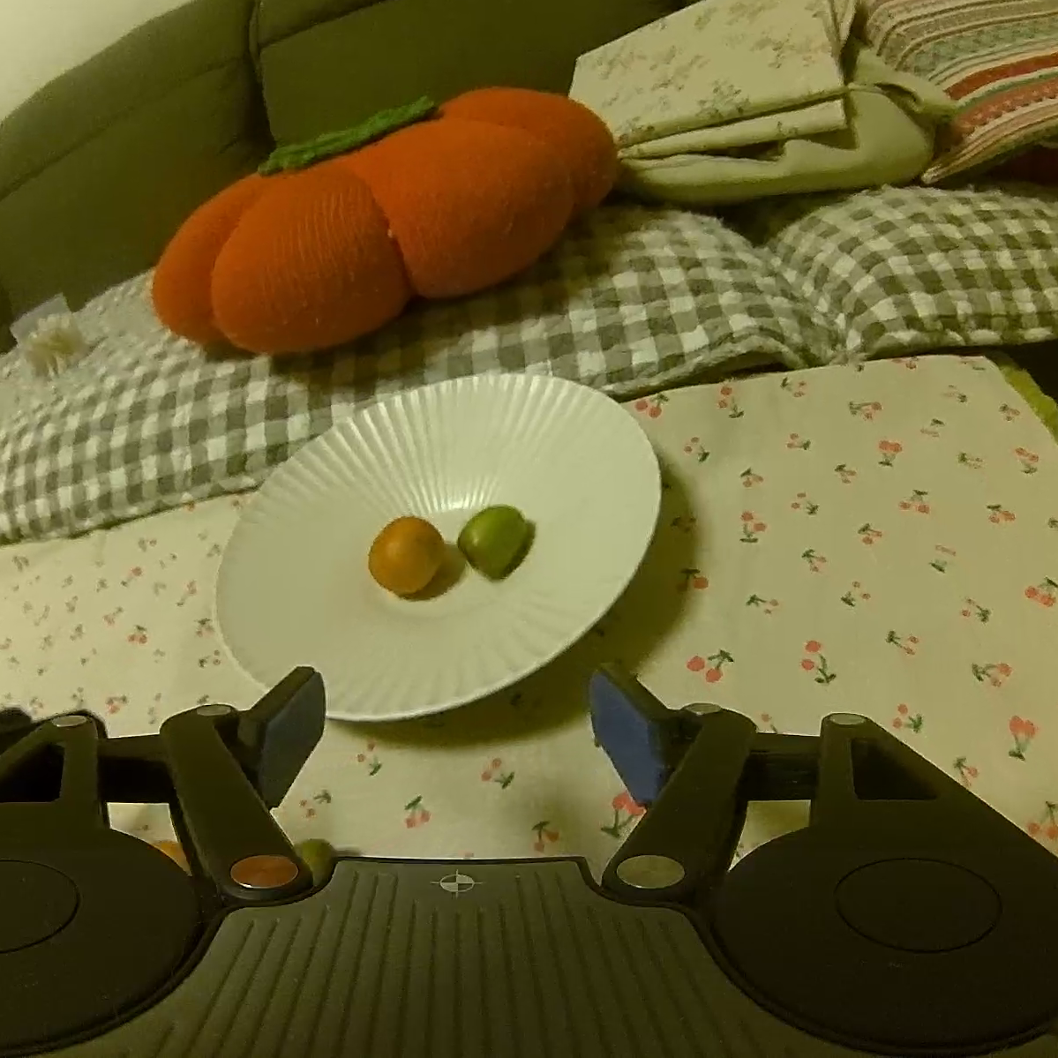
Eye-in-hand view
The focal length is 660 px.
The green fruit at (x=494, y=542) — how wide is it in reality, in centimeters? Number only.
3.3
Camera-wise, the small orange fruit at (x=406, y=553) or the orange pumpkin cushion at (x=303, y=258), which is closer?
small orange fruit
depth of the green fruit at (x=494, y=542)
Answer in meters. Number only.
0.297
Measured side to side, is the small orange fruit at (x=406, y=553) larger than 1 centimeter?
Yes.
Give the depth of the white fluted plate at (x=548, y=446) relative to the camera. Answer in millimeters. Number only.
326
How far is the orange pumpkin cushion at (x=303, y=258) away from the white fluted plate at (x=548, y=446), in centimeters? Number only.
18.0
